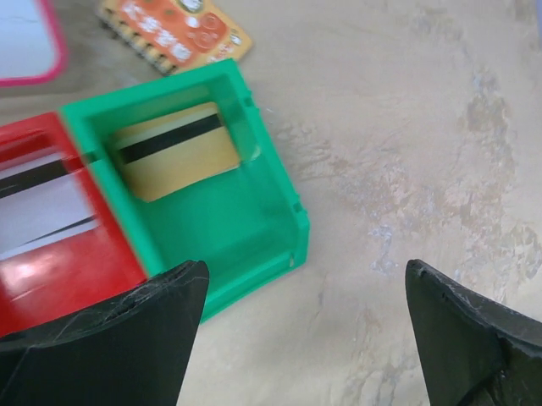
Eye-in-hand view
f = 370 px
<question>If the silvery card at pixel <23, 207> were spun around to face directly away from the orange patterned packet at pixel <175, 32>, which side of the picture would it be facing, right or left?</question>
<answer>Left.</answer>
<question>Which has fewer pixel columns between it and the image's left edge: the silvery card at pixel <23, 207> or the gold card at pixel <178, 150>?</question>
<answer>The silvery card.</answer>
<question>Looking at a transparency of this image from its reverse side, is the orange patterned packet at pixel <175, 32> to the right or left?</question>
<answer>Right.</answer>
<question>If you index the photo as a matrix with rows counted from the top, does the orange patterned packet at pixel <175, 32> sit in an earlier row than the gold card at pixel <178, 150>?</question>
<answer>Yes.</answer>
